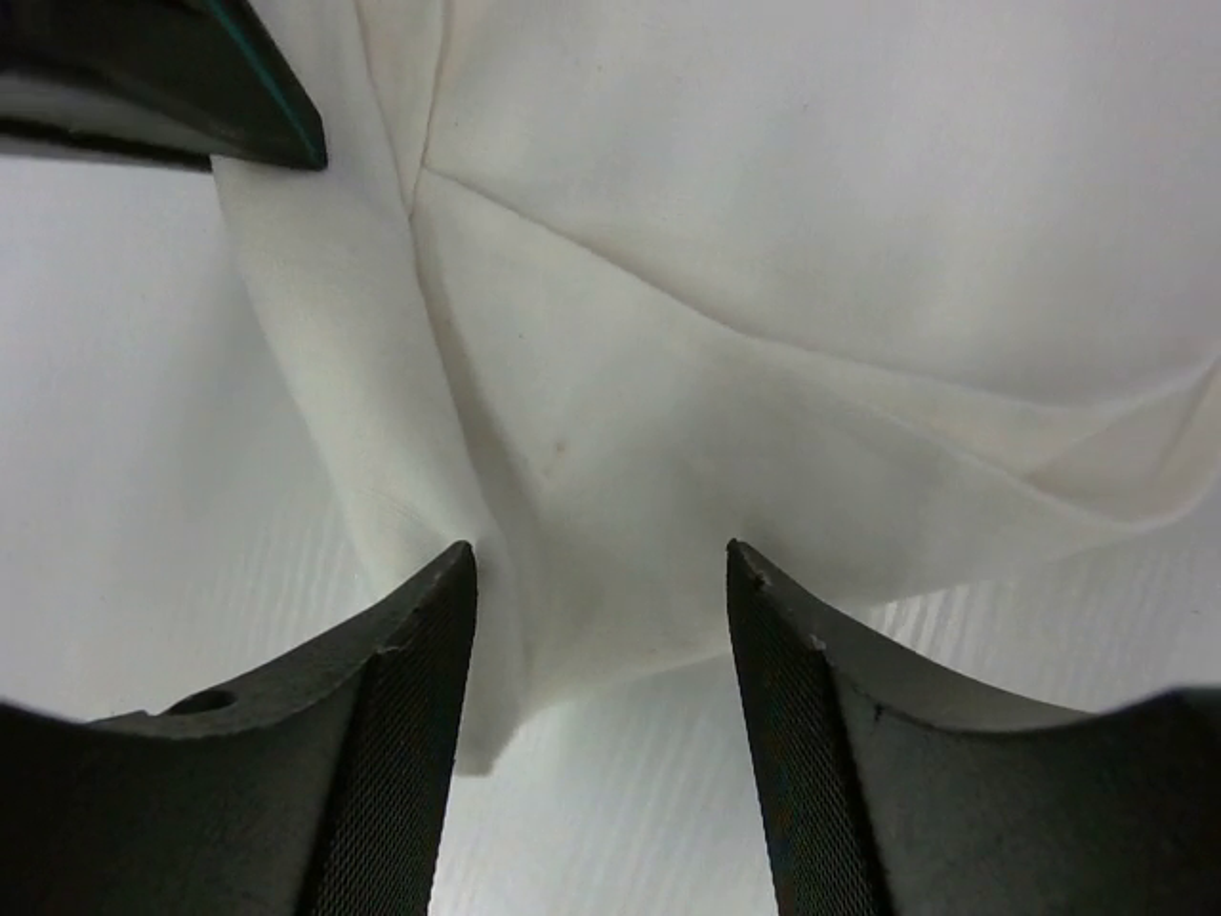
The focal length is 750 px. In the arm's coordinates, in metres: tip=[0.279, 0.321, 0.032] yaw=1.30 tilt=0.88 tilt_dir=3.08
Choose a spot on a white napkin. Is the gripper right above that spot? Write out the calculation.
White napkin: at (641, 285)
Where the gripper would land: (620, 550)
Offset right in the image ≈ 0.005 m
Offset up in the image ≈ 0.060 m
Image right, in the arm's axes = (cos(yaw), sin(yaw)) = (cos(1.30), sin(1.30)) = (0.267, 0.964)
Image up, in the arm's axes = (-sin(yaw), cos(yaw)) = (-0.964, 0.267)
Move = offset right × image right + offset up × image up = 0.005 × (0.267, 0.964) + 0.060 × (-0.964, 0.267) = (-0.057, 0.021) m
Goal = tip + move = (0.279, 0.321) + (-0.057, 0.021) = (0.222, 0.342) m
Length of the move = √((-0.057)² + 0.021²) = 0.061 m
Lined up (within 0.02 m)? 0.061 ≥ 0.02, so no
